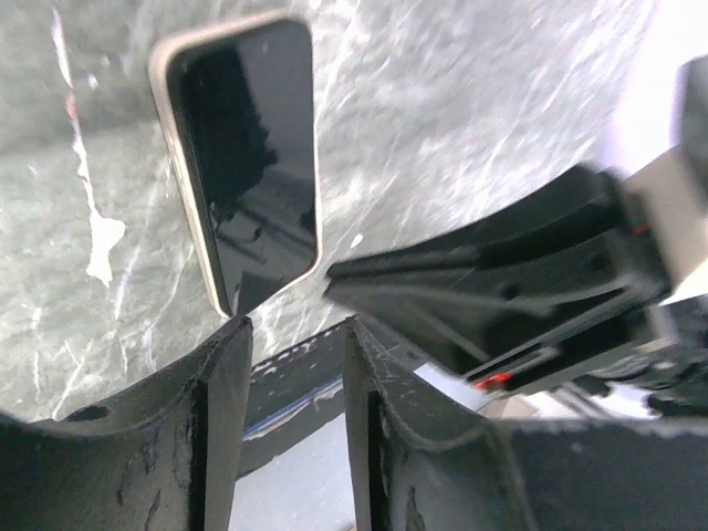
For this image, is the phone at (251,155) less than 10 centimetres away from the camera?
No.
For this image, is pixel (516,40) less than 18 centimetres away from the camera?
No.
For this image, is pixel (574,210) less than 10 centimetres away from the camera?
No.
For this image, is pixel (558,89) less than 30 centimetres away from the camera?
No.
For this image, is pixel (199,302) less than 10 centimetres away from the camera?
No.
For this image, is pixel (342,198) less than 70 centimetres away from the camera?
Yes.
